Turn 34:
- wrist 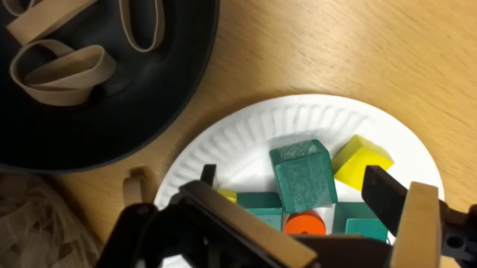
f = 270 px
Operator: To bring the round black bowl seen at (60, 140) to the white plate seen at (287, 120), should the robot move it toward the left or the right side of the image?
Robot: right
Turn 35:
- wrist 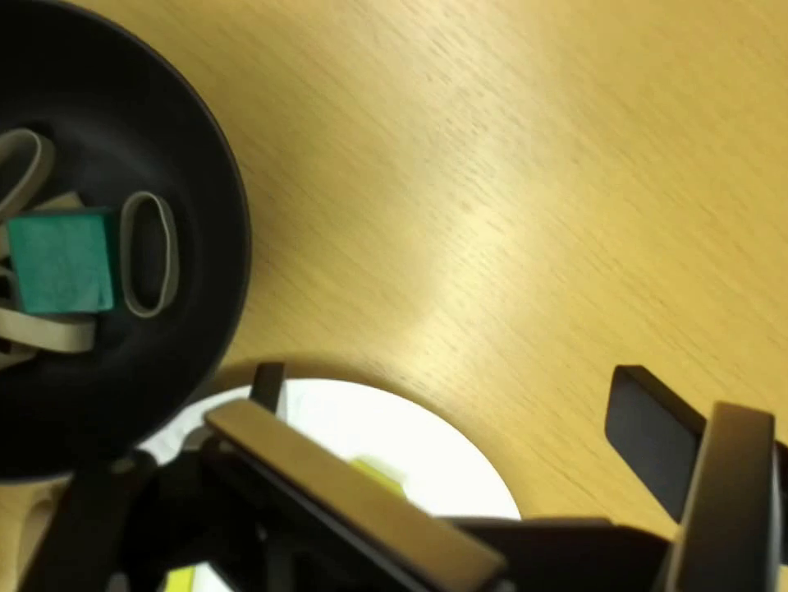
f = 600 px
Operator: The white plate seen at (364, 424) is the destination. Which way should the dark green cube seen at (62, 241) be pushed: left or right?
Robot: right
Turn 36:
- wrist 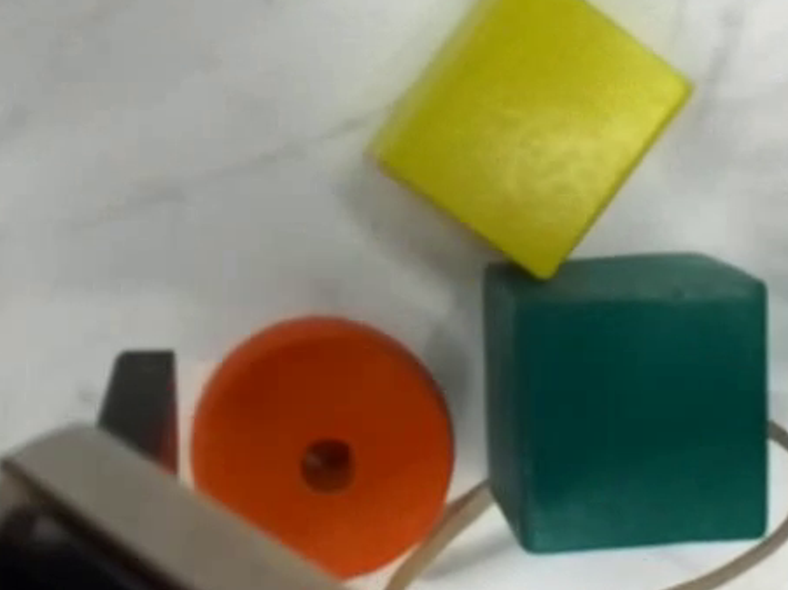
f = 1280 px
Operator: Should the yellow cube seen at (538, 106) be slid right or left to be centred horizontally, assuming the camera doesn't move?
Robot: left
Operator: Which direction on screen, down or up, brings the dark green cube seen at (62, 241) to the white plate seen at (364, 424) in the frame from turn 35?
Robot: down
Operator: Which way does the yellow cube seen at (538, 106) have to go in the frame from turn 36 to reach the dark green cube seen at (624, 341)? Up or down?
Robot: down
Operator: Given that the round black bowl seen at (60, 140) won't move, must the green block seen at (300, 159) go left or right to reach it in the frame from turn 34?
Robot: left
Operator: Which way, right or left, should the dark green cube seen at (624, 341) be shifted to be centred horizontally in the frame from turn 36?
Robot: left
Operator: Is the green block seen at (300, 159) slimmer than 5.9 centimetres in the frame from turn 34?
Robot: yes
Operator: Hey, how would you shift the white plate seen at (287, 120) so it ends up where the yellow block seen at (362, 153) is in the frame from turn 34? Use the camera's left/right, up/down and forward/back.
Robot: right by 5.0 centimetres, down by 2.3 centimetres and back by 0.4 centimetres
